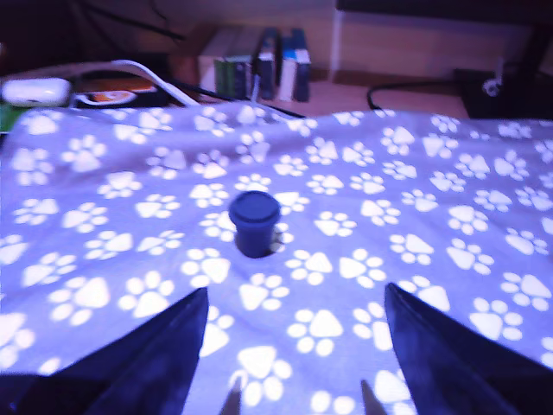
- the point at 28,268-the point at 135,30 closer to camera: The point at 28,268
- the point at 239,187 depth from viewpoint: 34.7 centimeters
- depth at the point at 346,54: 58.5 centimeters
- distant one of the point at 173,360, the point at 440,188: The point at 440,188
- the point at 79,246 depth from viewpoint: 28.2 centimeters
